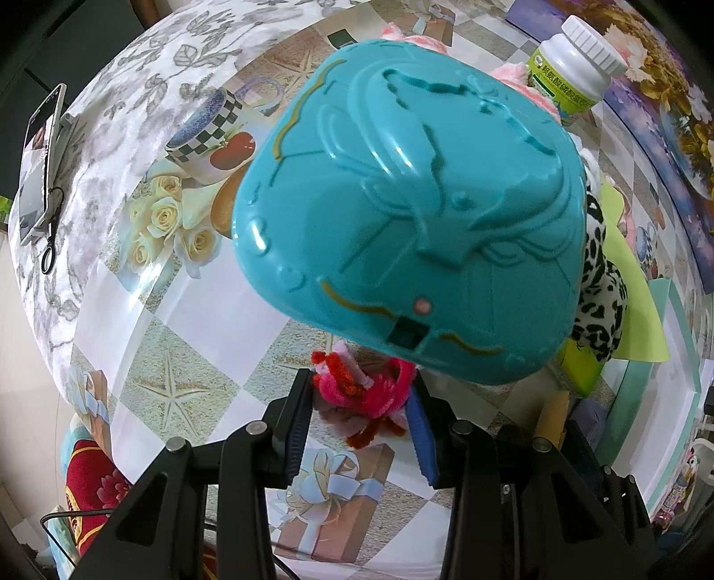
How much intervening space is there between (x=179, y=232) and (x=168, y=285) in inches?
1.40

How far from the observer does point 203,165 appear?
14.8 cm

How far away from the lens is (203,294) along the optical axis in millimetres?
152

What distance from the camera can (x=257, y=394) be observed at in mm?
153

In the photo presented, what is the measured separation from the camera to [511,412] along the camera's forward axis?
0.156 meters

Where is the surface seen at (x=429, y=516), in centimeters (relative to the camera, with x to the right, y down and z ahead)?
(5.3, 15.3, 15.1)

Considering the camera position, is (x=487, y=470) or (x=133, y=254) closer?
(x=487, y=470)

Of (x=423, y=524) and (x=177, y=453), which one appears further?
(x=423, y=524)

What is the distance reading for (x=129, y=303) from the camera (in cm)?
14.4

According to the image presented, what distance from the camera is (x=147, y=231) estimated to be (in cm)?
14.3

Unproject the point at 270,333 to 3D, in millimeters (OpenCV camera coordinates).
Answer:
(-50, 16, 155)

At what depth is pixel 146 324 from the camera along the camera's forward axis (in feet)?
0.482

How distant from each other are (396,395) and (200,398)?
0.424 feet

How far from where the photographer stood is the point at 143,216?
0.141 metres

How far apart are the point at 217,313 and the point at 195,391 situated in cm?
5.5

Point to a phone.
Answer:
(40, 156)

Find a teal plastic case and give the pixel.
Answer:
(415, 205)

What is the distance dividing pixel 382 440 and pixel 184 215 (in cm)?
18.8
